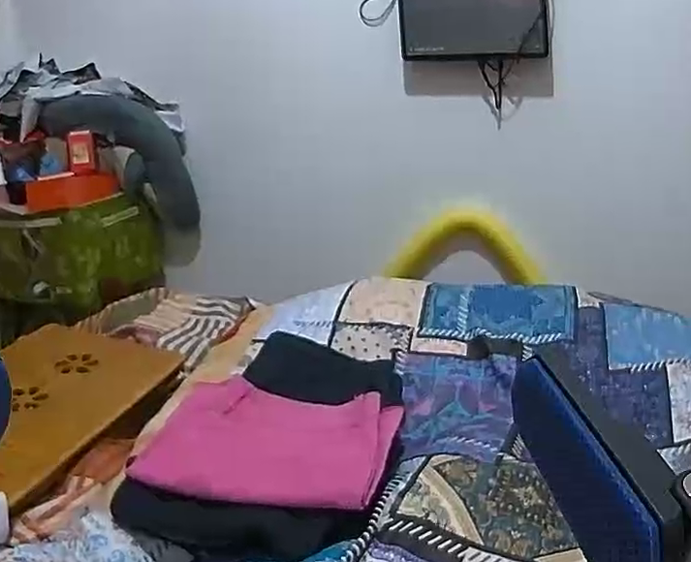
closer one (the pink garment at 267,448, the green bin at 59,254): pink garment
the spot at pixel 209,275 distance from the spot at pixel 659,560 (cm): 198
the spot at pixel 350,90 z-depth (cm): 164
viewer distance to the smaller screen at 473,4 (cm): 139
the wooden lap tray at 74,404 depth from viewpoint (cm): 84
